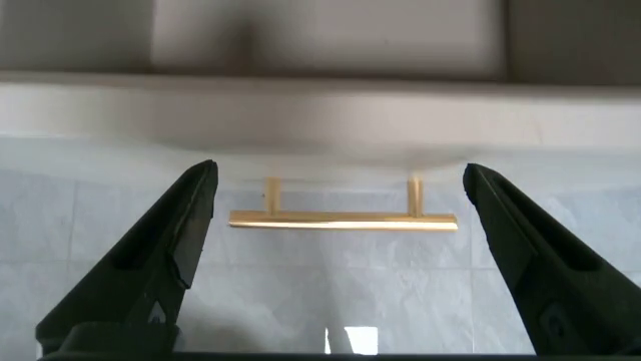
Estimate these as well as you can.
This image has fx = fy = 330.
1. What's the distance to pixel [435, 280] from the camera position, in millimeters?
~653 mm
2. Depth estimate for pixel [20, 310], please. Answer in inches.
~25.8 in
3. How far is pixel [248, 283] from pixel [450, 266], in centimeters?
~40.8 cm
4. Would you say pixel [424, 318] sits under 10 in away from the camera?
nope
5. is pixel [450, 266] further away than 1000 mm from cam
nope
